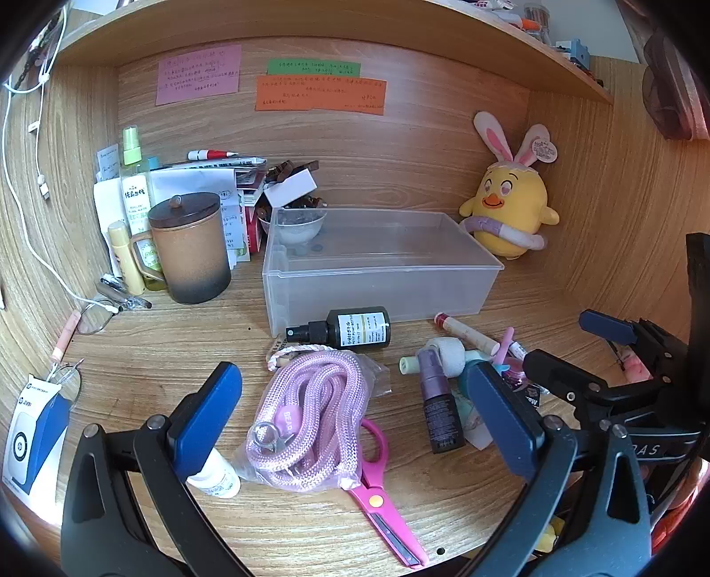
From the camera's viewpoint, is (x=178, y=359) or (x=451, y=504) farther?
(x=178, y=359)

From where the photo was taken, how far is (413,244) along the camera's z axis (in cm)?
41.9

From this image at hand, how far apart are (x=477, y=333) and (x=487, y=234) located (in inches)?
9.28

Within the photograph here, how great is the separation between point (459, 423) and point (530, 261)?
1.407 ft

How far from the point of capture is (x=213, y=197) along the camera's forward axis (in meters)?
0.268

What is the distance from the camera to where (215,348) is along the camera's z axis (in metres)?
0.244

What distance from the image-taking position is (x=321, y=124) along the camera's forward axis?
382 millimetres

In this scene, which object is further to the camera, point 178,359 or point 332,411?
point 178,359

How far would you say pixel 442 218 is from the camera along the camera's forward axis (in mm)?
397

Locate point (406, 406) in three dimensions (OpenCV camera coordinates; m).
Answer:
(0.044, 0.102, 0.214)

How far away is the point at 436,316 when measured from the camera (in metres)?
0.296

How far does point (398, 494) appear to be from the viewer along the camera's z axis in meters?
0.150

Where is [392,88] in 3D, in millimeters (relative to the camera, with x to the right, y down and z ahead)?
(63, -332, 363)

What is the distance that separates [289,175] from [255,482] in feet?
1.207

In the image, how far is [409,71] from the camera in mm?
346

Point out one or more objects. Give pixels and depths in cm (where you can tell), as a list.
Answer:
- blue-white box (36, 440)
- lidded brown mug (191, 249): 24.9 cm
- dark spray bottle (351, 331): 23.6 cm
- purple spray bottle (437, 400): 18.5 cm
- bowl (295, 227): 36.6 cm
- empty clear plastic bin (382, 284)

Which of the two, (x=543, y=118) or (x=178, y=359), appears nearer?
(x=178, y=359)

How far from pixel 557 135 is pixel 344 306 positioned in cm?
50.3
